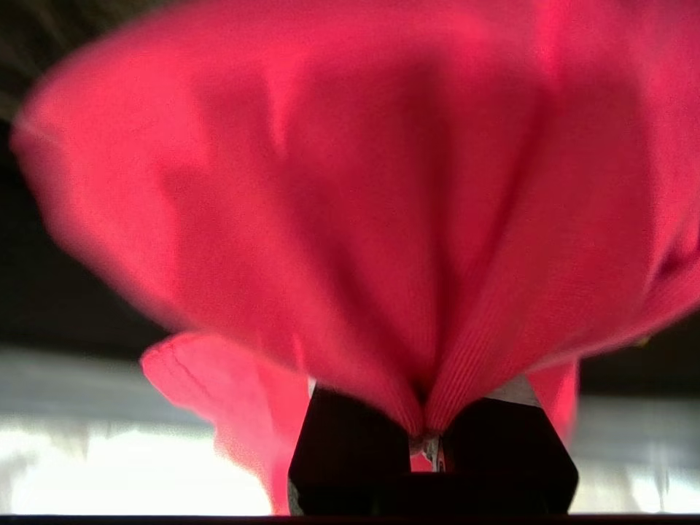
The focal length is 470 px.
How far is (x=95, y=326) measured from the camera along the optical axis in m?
0.196

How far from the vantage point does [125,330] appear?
0.202m

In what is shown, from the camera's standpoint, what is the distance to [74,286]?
194mm

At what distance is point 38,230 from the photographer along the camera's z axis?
0.191 m

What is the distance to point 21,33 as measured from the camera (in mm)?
183

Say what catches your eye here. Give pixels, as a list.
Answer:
- garment (397, 218)

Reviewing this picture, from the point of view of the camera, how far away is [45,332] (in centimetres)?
18.6

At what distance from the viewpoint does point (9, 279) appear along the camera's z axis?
0.593ft

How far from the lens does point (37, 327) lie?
0.604ft
